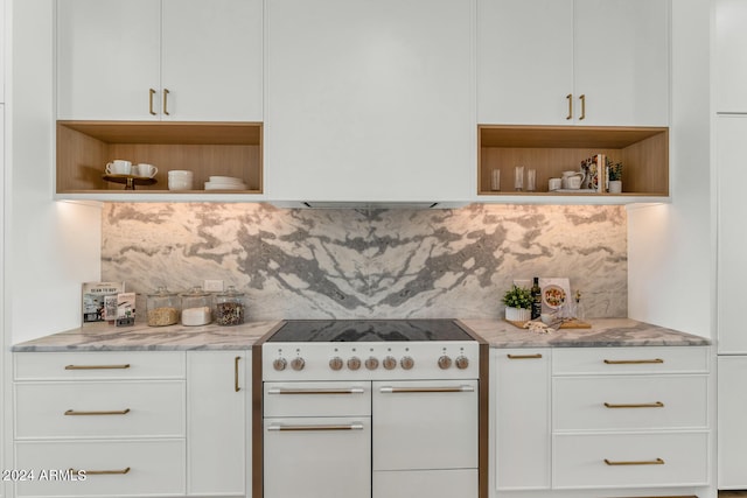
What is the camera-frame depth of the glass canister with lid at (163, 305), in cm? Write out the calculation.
Edges: (163, 288), (163, 326)
Actual size across the line of sight: about 21.5 cm
Size in the image = 326 - 288 = 38 px
Focal length: about 390 px
Depth = focal length * actual size / size in the image = 390 * 21.5 / 38 = 220.7 cm
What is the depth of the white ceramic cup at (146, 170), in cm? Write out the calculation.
Edges: (131, 170), (158, 171)
Actual size across the line of sight: about 14.6 cm
Size in the image = sqrt((158 - 131)^2 + (171 - 170)^2) = 27 px
Depth = focal length * actual size / size in the image = 390 * 14.6 / 27 = 210.9 cm
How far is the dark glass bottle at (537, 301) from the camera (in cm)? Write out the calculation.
Edges: (536, 276), (535, 320)
Actual size across the line of sight: about 25.3 cm
Size in the image = sqrt((536 - 535)^2 + (320 - 276)^2) = 44 px
Depth = focal length * actual size / size in the image = 390 * 25.3 / 44 = 224.2 cm
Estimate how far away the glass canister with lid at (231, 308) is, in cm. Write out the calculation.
Edges: (229, 286), (229, 325)
Actual size across the line of sight: about 22.2 cm
Size in the image = 325 - 286 = 39 px
Depth = focal length * actual size / size in the image = 390 * 22.2 / 39 = 222.0 cm
